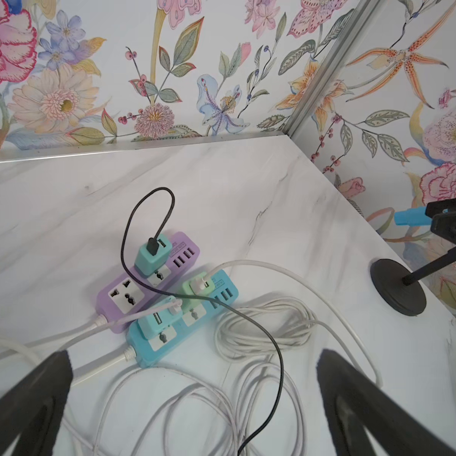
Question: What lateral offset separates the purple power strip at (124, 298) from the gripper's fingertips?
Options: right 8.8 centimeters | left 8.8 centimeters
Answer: left 8.8 centimeters

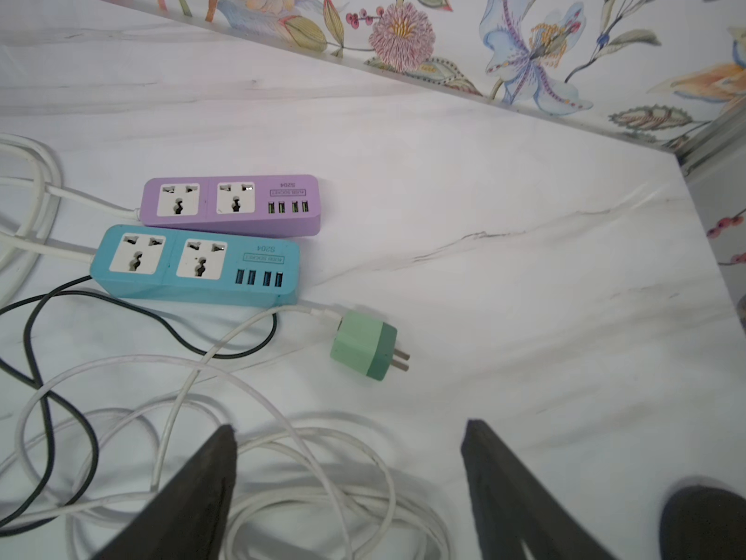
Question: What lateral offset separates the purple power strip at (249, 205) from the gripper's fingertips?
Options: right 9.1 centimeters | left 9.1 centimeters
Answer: left 9.1 centimeters

